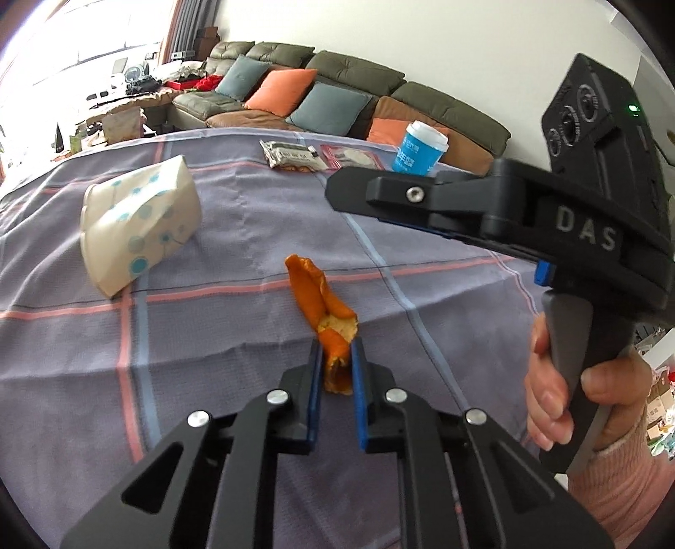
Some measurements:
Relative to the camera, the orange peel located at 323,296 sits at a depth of 136 millimetres.
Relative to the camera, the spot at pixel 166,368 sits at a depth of 92 millimetres.
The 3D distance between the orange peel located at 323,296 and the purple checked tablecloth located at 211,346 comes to 63 millimetres.
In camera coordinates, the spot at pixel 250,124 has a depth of 1122 millimetres.
